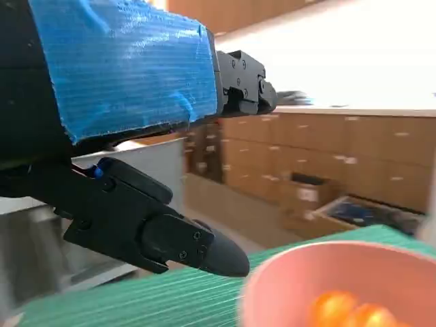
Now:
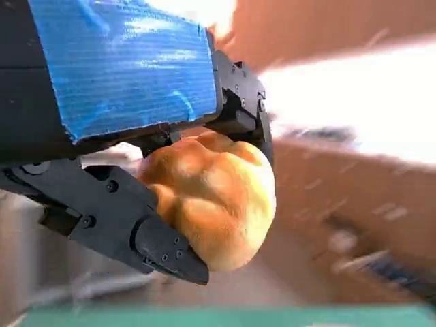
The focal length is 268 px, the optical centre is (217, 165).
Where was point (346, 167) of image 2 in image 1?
[302, 125]
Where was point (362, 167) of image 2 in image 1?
[316, 124]
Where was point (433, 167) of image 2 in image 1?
[376, 114]
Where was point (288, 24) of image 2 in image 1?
out of view
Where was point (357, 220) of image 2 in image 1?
[318, 172]
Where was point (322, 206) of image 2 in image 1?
[285, 166]
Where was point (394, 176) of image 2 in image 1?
[345, 127]
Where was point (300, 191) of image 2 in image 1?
[263, 154]
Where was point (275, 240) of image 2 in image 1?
[246, 204]
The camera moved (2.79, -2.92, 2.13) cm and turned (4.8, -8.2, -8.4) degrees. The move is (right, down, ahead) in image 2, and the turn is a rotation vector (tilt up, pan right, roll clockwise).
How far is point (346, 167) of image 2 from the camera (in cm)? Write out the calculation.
Match in image 1: (302, 125)
Lens distortion: small
Without the rotation = (302, 125) rotated by (-4.8, 8.2, 8.4) degrees = (349, 162)
Disparity in y = 162 - 167 = -5 px, too small to triangulate
Depth by eye ≈ 185.8 cm
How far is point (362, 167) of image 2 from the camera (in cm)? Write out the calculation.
Match in image 1: (316, 124)
Lens distortion: small
Without the rotation = (316, 124) rotated by (-4.8, 8.2, 8.4) degrees = (365, 163)
Disparity in y = 163 - 167 = -4 px, too small to triangulate
Depth by eye ≈ 174.9 cm
